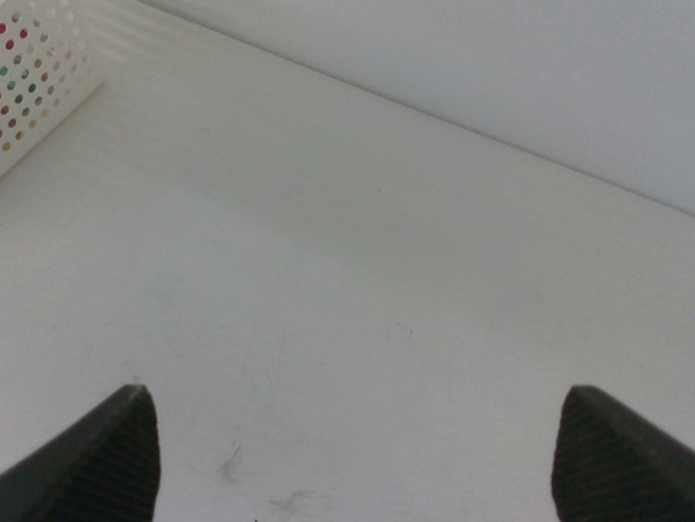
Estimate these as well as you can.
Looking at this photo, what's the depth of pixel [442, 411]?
approximately 19.1 in
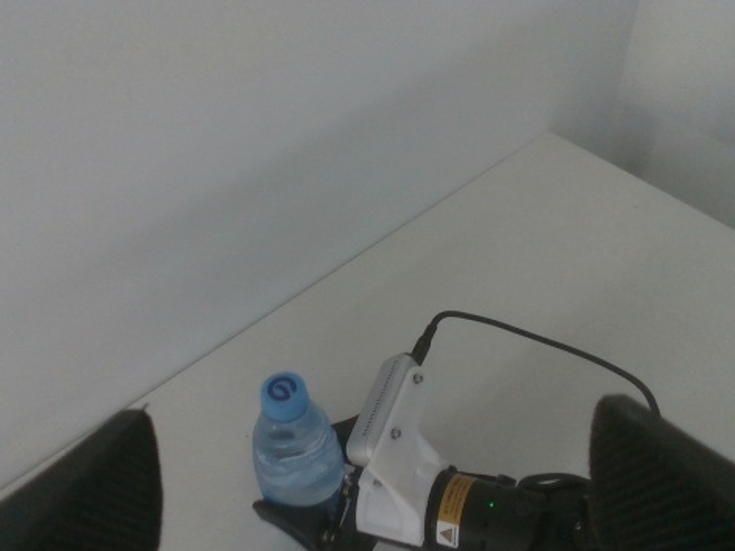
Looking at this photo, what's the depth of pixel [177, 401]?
approximately 27.6 in
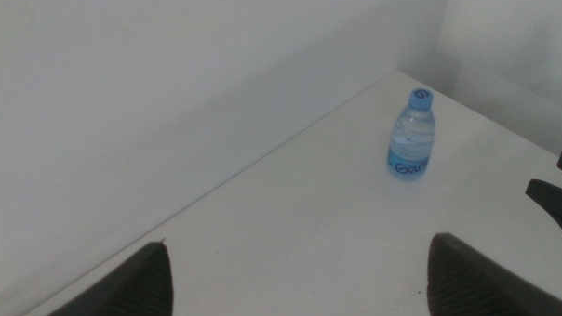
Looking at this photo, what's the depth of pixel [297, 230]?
approximately 26.5 in
